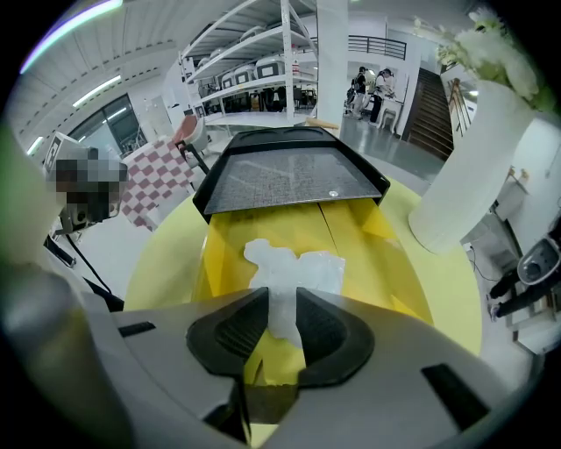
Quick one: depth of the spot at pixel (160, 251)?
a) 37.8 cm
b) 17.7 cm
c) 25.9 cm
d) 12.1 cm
b
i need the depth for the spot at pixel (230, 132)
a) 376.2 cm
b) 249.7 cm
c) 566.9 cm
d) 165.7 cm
b
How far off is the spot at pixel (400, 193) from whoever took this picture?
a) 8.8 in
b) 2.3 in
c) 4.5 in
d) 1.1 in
a
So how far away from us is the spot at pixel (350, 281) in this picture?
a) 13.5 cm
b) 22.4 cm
a
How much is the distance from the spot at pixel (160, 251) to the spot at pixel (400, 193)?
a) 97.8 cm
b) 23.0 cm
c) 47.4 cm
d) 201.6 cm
c
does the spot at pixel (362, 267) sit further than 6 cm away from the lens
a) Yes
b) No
a
